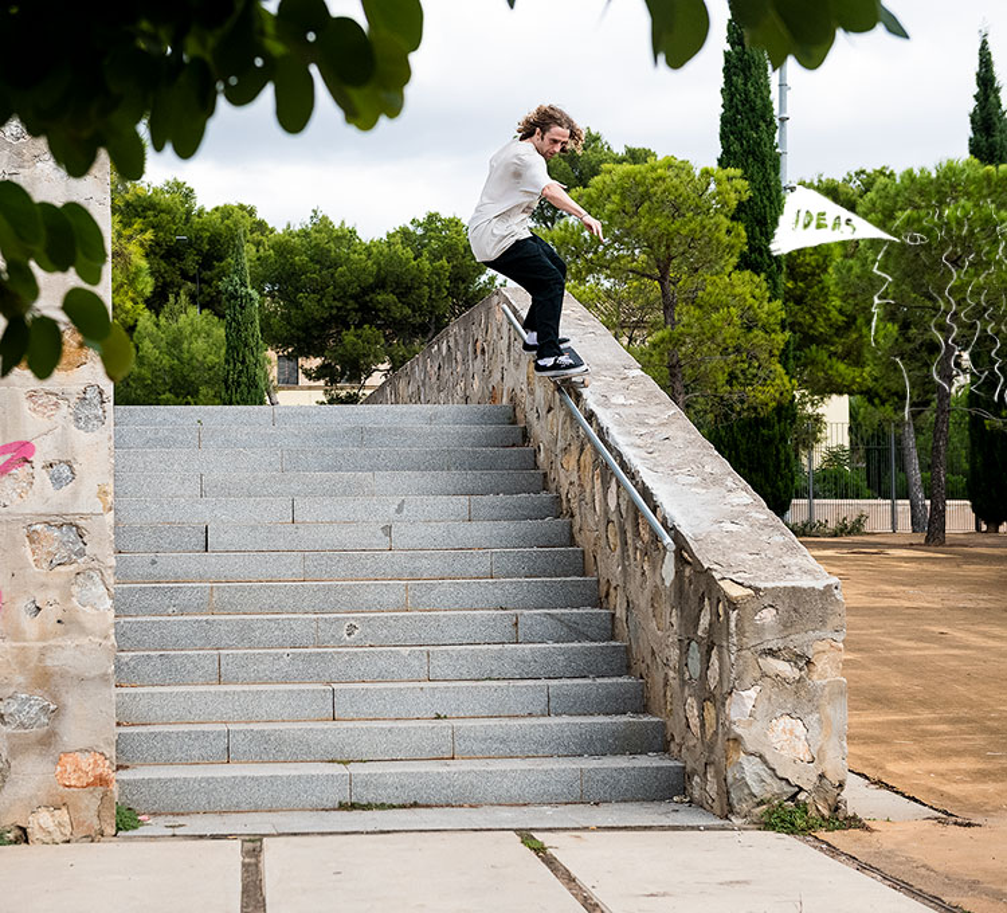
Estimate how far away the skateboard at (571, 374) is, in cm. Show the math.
Edges: (574, 348), (548, 380)
Physical size ≈ 22.0 cm
Size in the image = √((574 − 548)² + (380 − 348)²) = 41 px
Focal length ≈ 1350 px
Distance from the camera = focal length × physical size ÷ size in the image = 1350 × 22.0 ÷ 41 = 724.4 cm
